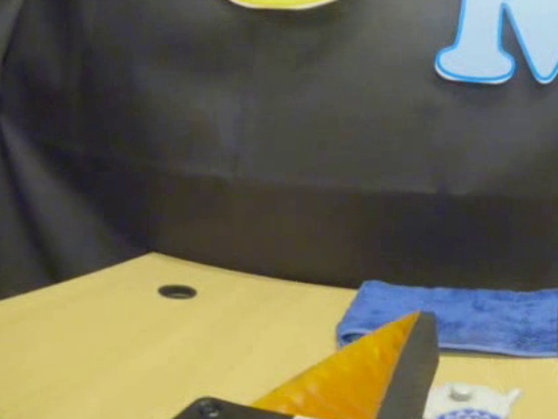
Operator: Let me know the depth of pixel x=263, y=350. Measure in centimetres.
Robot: around 48.3 cm
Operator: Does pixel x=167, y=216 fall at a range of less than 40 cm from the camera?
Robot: no
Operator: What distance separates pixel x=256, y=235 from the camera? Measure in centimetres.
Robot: around 72.1 cm
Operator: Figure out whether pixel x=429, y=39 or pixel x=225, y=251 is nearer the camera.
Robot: pixel x=429, y=39
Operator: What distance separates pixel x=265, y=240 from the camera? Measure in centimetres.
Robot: around 71.8 cm
